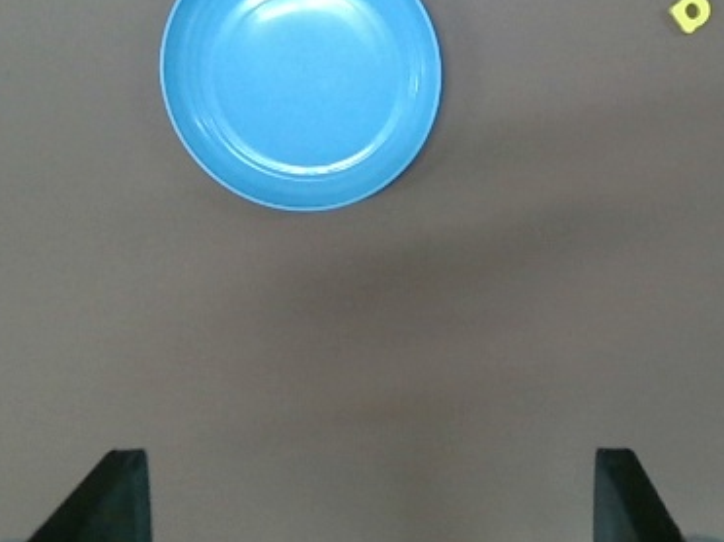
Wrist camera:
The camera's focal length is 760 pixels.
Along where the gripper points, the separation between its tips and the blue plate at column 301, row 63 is 39.5 cm.
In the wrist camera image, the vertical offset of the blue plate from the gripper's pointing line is 11.3 cm up.
